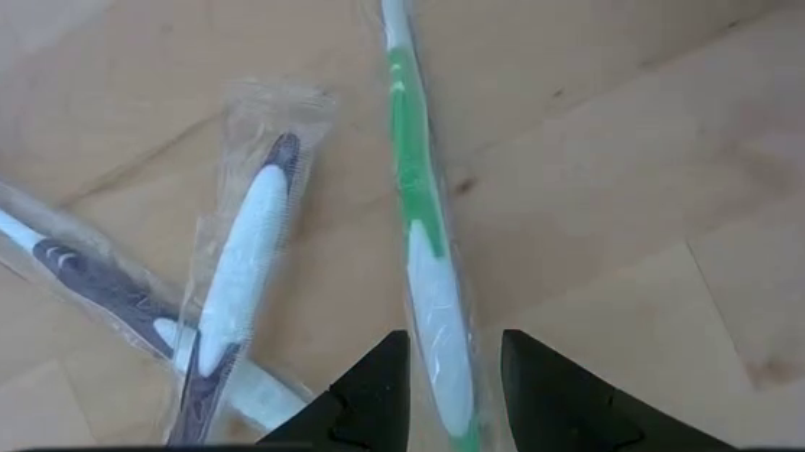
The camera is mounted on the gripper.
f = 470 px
Query: Compute the lateral displacement of the green-and-white toothbrush @ (427,275) from the center of the fingertips.
Result: About 0.5 cm to the left.
Query: Camera-to-green-and-white toothbrush @ (427,275) range?
Result: The green-and-white toothbrush @ (427,275) sits about 13.0 cm away.
Query: Up-down offset from the TCP line to the green-and-white toothbrush @ (427,275), per the wrist camera?
Result: I'd say 0.8 cm up.
